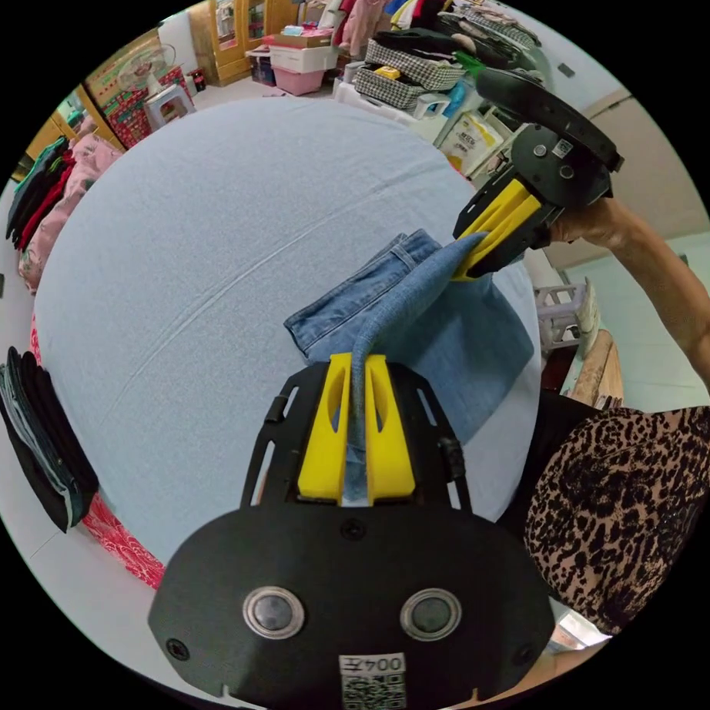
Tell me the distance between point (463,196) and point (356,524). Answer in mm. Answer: roughly 496 millimeters
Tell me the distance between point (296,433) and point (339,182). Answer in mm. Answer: roughly 353 millimeters
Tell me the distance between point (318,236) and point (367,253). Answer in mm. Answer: roughly 70 millimeters
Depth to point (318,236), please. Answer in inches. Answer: Roughly 10.3 inches from the viewpoint.
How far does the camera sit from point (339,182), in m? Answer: I'd estimate 0.273 meters.
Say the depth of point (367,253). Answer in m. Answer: It's roughly 0.276 meters from the lens.
